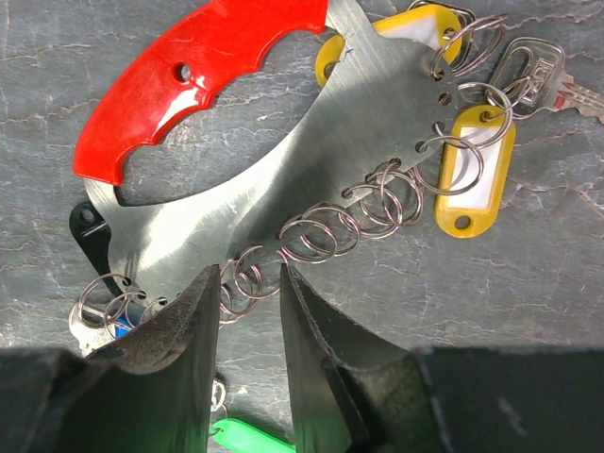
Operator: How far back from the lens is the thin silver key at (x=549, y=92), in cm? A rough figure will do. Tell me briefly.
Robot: That's 14 cm.
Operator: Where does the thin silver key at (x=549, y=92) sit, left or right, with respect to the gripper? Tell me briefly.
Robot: Hmm, right.
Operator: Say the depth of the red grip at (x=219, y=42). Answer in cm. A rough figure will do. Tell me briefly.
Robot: Roughly 14 cm from the viewpoint.
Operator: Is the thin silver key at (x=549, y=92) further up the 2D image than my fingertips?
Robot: Yes.
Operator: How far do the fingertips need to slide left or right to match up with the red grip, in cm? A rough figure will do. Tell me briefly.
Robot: Looks like 1 cm left.
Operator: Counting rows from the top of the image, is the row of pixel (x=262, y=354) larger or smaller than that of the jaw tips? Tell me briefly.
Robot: The row number is larger for pixel (x=262, y=354).
